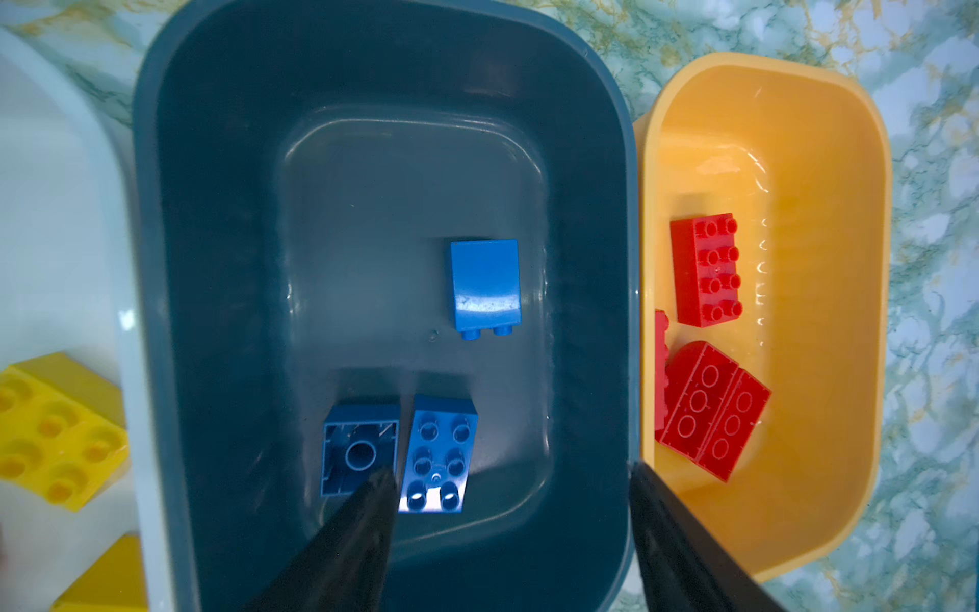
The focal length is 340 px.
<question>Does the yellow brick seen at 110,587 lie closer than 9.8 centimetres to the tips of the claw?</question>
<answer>No</answer>
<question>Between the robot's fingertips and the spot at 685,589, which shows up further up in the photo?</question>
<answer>The robot's fingertips</answer>
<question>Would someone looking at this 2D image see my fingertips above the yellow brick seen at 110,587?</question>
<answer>Yes</answer>
